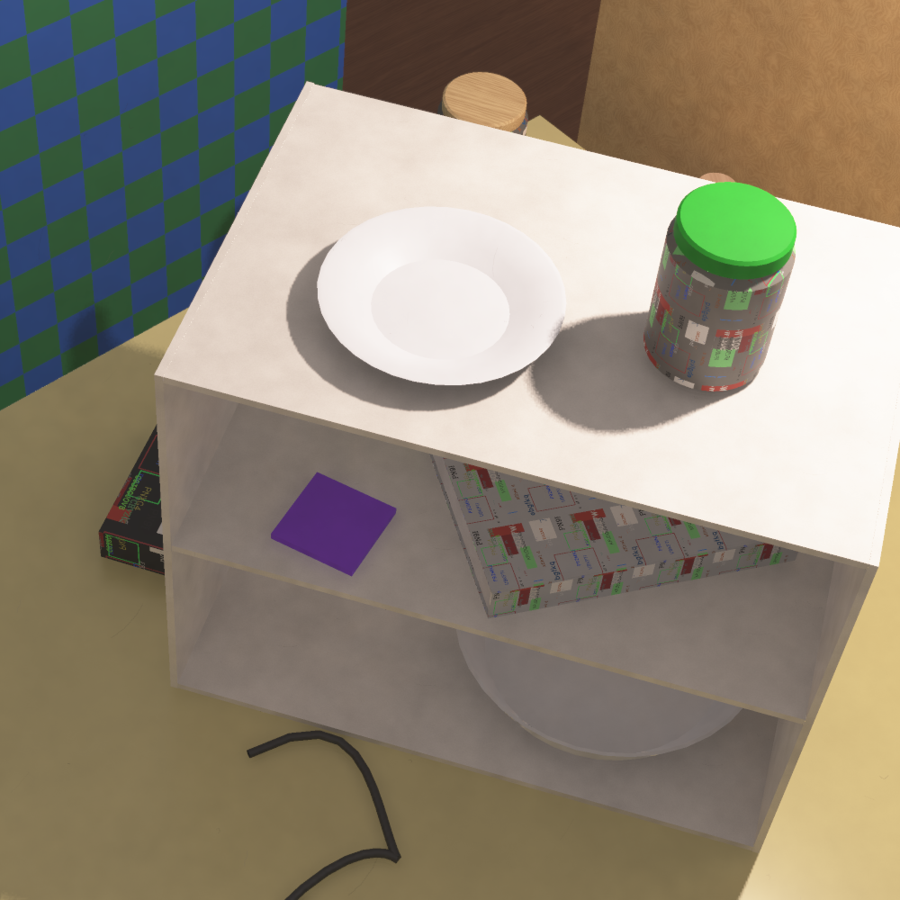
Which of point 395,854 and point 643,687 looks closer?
point 395,854

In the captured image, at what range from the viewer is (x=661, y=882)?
140.0 cm

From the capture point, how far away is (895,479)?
1665 mm

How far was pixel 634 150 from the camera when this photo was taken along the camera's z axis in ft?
6.489

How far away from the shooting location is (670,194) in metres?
1.351

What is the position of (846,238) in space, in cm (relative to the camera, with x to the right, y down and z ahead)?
(27.2, -14.5, 133.6)

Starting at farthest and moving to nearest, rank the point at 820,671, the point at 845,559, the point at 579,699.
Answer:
the point at 579,699 → the point at 820,671 → the point at 845,559

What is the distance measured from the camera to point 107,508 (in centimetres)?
157.6

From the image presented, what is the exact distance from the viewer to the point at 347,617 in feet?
4.984

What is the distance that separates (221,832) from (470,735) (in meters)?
0.199

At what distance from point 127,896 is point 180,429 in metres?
0.339

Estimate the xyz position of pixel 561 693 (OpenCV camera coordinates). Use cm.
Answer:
(8.5, 18.6, 148.5)

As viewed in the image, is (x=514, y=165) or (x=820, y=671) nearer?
(x=820, y=671)

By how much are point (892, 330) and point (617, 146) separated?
0.760 metres

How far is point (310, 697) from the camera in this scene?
4.820 ft

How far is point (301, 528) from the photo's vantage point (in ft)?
4.420

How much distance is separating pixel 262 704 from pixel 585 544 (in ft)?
0.976

